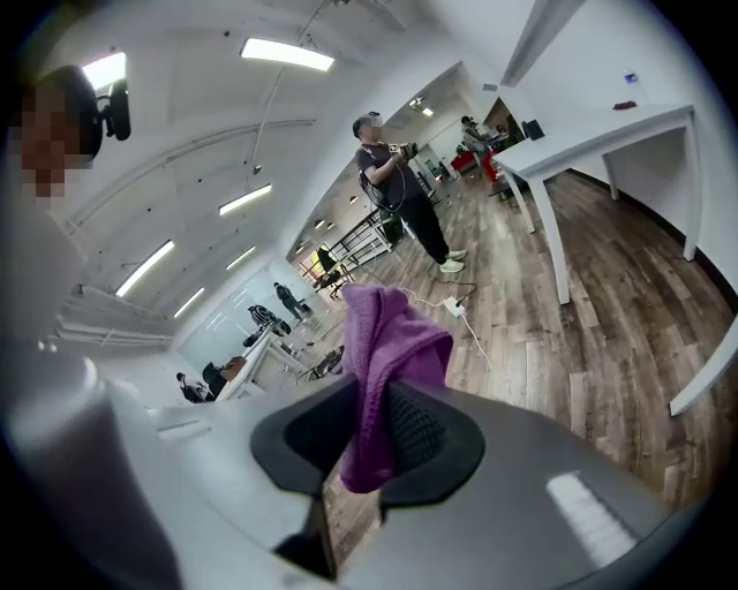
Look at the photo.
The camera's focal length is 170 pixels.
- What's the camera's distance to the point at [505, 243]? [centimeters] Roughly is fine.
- Its depth is about 138cm.
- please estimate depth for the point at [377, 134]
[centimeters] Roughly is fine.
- Around 127cm.
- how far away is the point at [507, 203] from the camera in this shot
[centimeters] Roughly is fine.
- That's 187cm.
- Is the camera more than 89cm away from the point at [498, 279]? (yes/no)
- yes
